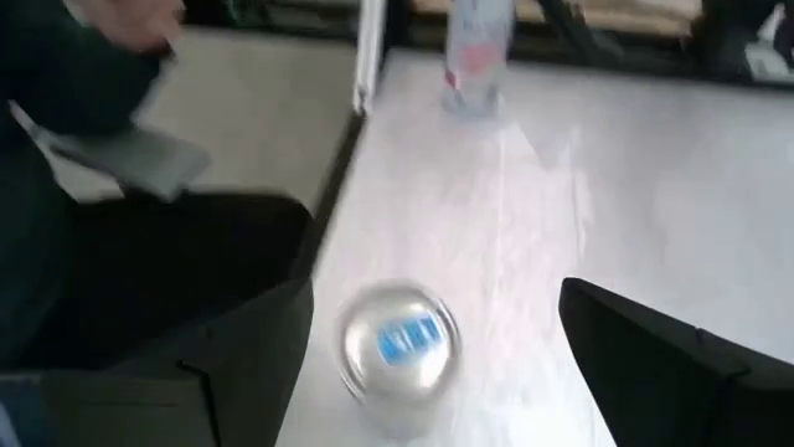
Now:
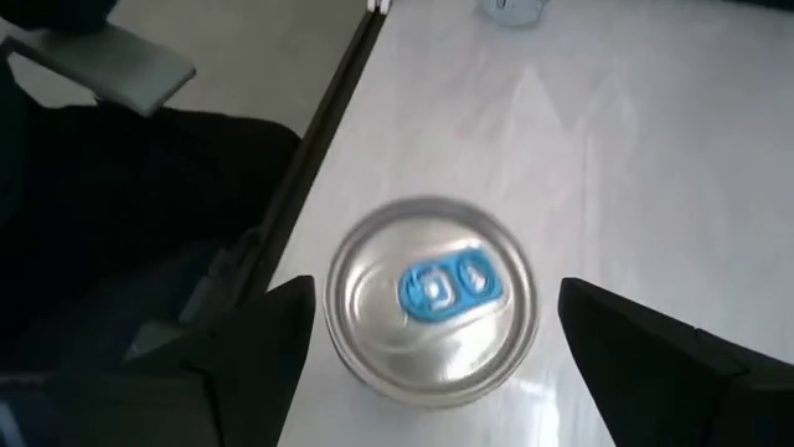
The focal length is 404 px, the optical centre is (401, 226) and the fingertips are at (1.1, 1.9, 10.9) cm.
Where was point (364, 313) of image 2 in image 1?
[360, 355]
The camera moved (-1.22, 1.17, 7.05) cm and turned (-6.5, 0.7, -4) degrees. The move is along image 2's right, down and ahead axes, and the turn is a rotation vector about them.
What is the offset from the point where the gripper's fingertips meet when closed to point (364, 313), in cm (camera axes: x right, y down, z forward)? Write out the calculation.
In image 1: (360, 355)
Lens distortion: small, but the shift is too small to rely on once the turn is undone
Depth ~ 9.3 cm
Right of the camera = (x - centre x) * depth / focal length = (364 - 401) * 9.3 / 404 = -0.9 cm
Down from the camera = (y - centre y) * depth / focal length = (313 - 226) * 9.3 / 404 = 2.0 cm
From the fingertips = (right, down, depth) - fingertips = (-0.9, 2.0, 9.3) - (1.1, 1.9, 10.9) = (-2.0, 0.1, -1.6) cm
Is that point where the fingertips would close? yes
